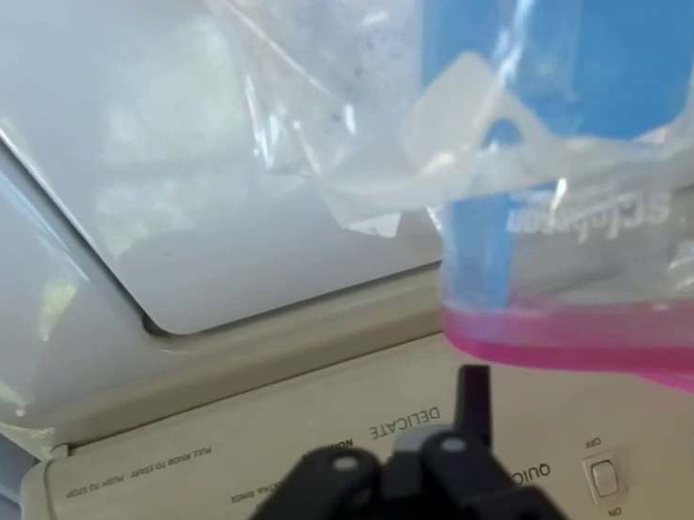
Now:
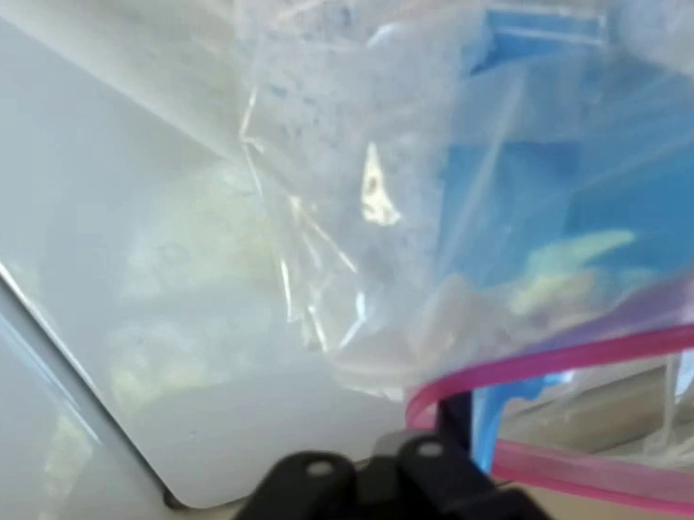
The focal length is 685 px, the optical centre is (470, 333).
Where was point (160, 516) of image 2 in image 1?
[142, 343]
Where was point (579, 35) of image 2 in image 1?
out of view
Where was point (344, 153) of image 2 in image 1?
out of view
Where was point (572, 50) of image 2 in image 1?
out of view
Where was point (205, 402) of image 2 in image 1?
[177, 226]
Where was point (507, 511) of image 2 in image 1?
on the gripper
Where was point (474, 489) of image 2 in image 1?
on the gripper
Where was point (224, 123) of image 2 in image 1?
out of view
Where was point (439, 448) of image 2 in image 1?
on the gripper
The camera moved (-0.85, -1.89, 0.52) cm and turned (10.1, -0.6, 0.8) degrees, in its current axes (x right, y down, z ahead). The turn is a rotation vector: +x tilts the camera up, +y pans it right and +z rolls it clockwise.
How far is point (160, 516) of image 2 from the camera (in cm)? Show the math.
In image 1: (142, 343)
Lens distortion: small
Without the rotation = (142, 343) rotated by (-10.1, 0.6, -0.8) degrees = (146, 470)
Disparity in y = 470 - 516 = -46 px
Pixels from centre = 470 - 333 = 137 px
Depth = (focal length × move down - pixels from centre × move ahead) / disparity = (685 × (-1.89) - 137 × 0.52) / (-46) = (-1294.65 - 71.24) / (-46) = -1365.89 / (-46) = 29.7 cm
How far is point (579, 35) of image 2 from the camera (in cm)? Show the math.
In image 1: out of view, so can't triangulate
Estimated depth ≈ 18.8 cm
